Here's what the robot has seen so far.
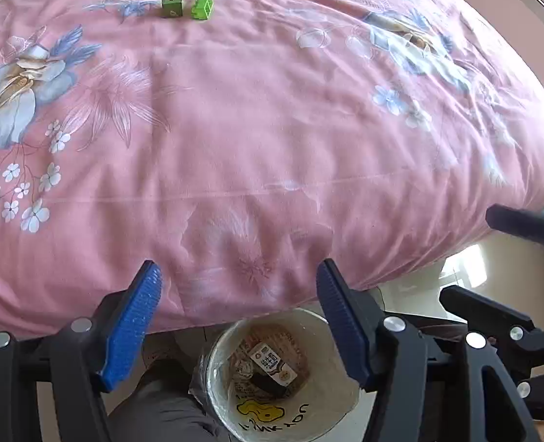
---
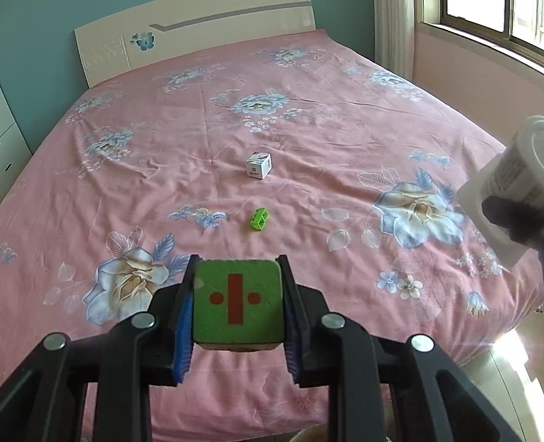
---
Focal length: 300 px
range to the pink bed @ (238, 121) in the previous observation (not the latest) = 268 mm
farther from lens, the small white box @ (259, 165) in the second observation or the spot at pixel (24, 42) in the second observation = the spot at pixel (24, 42) in the second observation
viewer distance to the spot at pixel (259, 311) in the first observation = 311 mm
